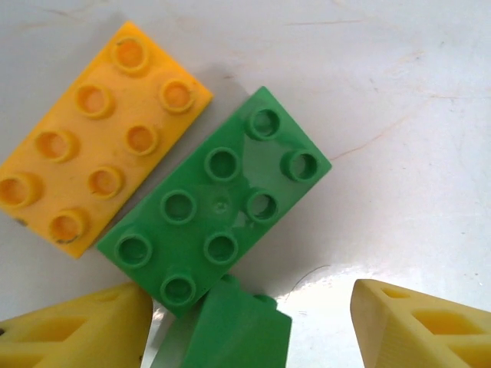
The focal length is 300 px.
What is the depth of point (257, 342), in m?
0.08
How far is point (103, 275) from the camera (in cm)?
9.9
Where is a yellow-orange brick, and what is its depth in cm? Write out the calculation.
Position in the image: (132, 103)
Opposite edges: (27, 226), (172, 59)
Span in the image = sqrt((172 - 27)**2 + (226 - 59)**2) = 221 px
Physical span ~ 6.2 cm
Depth = focal length * physical span / span in the image = 300 * 6.2 / 221 = 8.4 cm
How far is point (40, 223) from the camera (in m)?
0.08
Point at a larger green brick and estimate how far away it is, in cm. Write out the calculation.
Position in the image: (179, 241)
Opposite edges: (136, 282), (298, 127)
Span in the image = sqrt((298 - 136)**2 + (282 - 127)**2) = 224 px
Physical span ~ 6.2 cm
Depth = focal length * physical span / span in the image = 300 * 6.2 / 224 = 8.3 cm
